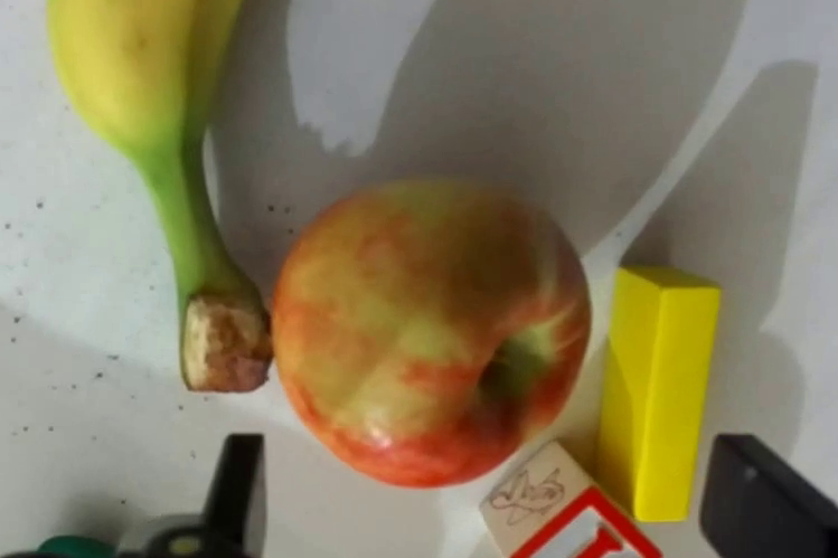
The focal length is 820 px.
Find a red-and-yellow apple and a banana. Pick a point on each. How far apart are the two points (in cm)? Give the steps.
Red-and-yellow apple: pixel (429, 332), depth ≈ 15.2 cm
Banana: pixel (132, 67), depth ≈ 16.6 cm
Offset in the image plane ≈ 8.0 cm
Depth offset = 16.6 − 15.2 = 1.4 cm
Straight-line distance = √(offset in the image plane² + depth offset²) = √(8.0² + 1.4²) = 8.1 cm
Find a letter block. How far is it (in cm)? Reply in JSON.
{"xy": [581, 544], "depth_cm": 20.9}
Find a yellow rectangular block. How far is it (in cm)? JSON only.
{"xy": [657, 393], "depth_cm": 19.9}
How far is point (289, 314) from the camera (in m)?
0.17
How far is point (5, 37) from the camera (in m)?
0.19
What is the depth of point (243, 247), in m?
0.21
